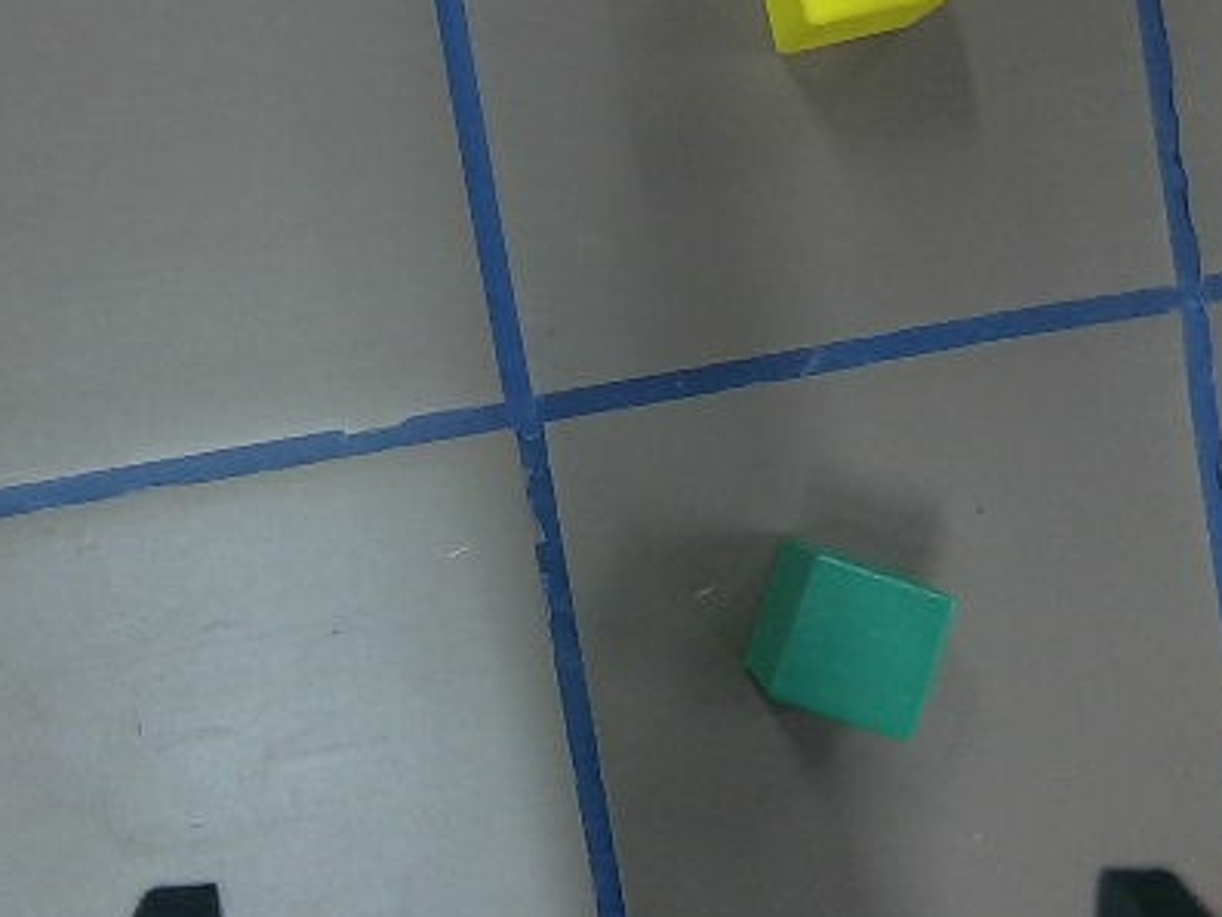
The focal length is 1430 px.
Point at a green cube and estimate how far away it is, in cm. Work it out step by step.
Pixel: (848, 644)
Endpoints: (762, 612), (934, 669)
Span in the image = sqrt((934 - 762)^2 + (669 - 612)^2) = 181 px
Real span: about 5.8 cm
Depth = focal length * real span / span in the image = 1430 * 5.8 / 181 = 45.8 cm
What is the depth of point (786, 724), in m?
0.505
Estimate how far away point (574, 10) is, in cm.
49.2
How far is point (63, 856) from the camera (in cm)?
49.4
